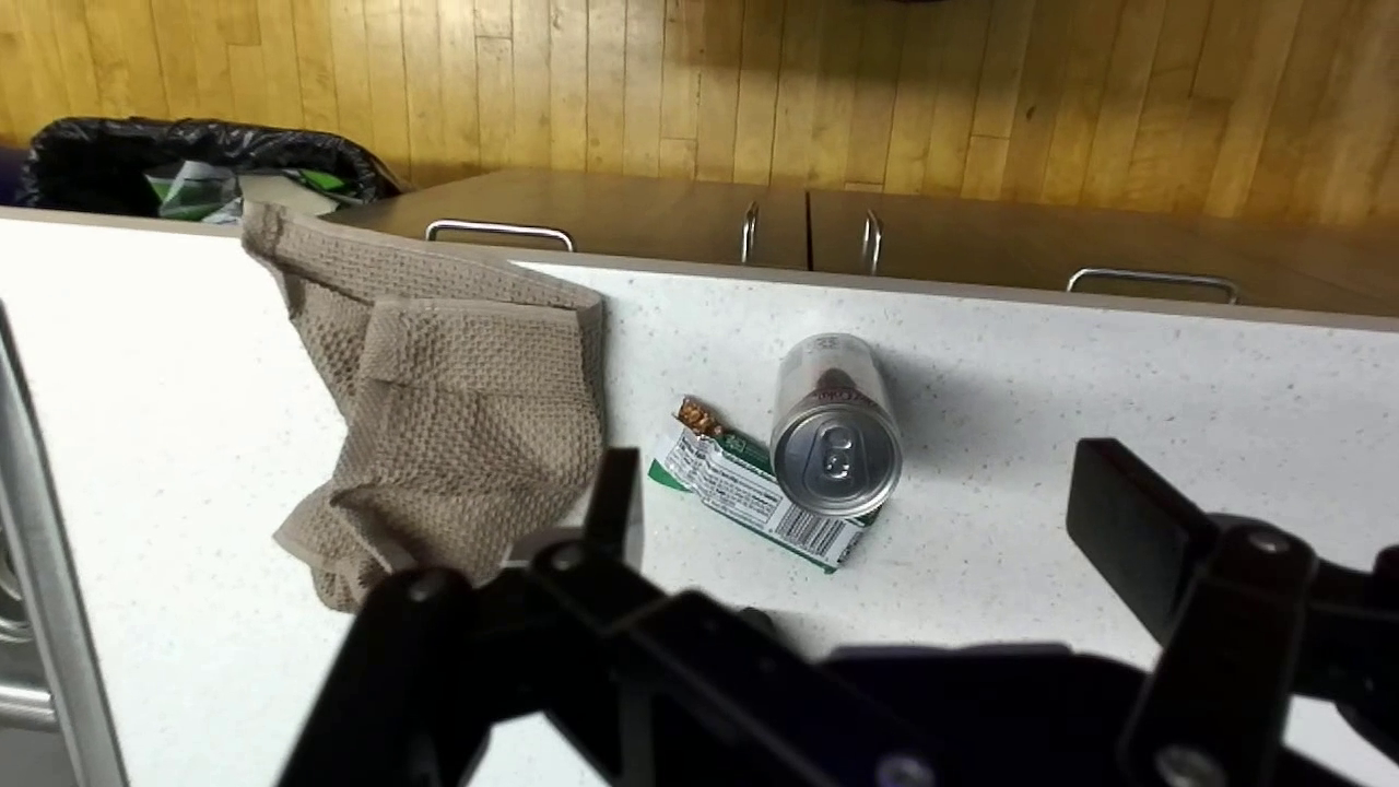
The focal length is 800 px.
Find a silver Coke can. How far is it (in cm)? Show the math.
Position in the image: (837, 449)
Edges: (773, 432), (893, 419)
Size in pixels = √((893 − 773)² + (432 − 419)²) = 121 px
Physical size ≈ 5.3 cm
Depth = focal length × physical size / size in pixels = 800 × 5.3 / 121 = 35.0 cm
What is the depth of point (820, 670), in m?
0.086
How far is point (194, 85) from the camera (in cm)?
137.8
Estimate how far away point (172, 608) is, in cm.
53.8
